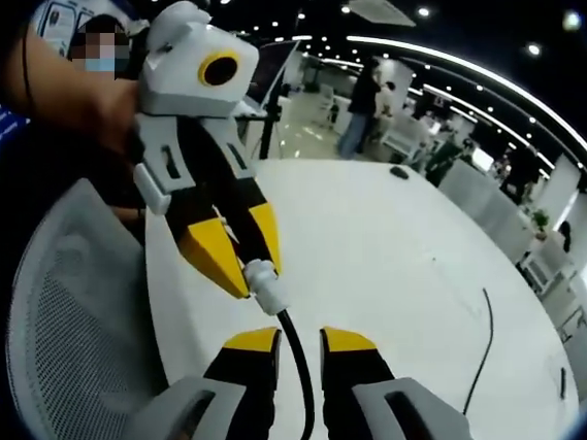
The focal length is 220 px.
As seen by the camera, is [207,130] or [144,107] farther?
[207,130]

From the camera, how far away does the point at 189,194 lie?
4.13 inches

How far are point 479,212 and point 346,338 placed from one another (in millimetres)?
1142

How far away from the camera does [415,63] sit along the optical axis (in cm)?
384.1

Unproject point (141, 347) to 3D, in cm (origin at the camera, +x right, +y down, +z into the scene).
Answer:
(-19.6, 16.5, 19.5)

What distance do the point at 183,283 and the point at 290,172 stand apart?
1.478 feet

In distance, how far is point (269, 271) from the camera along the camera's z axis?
11.6 centimetres

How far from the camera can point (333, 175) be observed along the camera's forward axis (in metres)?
0.695

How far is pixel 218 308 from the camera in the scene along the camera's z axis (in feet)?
0.889

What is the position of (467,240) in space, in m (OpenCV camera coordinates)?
(0.651, 0.074, 0.622)

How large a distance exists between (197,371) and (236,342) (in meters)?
0.191

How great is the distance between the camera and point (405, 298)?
1.179ft

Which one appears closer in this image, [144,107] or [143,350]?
[144,107]

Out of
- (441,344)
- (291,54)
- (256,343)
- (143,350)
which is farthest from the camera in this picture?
(291,54)

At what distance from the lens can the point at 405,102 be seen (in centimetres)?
467.7

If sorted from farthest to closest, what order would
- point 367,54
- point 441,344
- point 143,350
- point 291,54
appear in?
1. point 367,54
2. point 291,54
3. point 441,344
4. point 143,350

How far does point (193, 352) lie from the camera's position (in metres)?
0.211

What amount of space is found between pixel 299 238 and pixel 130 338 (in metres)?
0.342

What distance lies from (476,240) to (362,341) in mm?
902

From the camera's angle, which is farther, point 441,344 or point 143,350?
point 441,344

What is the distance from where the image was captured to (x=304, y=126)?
4122mm

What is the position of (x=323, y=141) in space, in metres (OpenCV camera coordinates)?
(0.524, -1.371, 3.624)

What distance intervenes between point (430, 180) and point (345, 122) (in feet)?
7.590
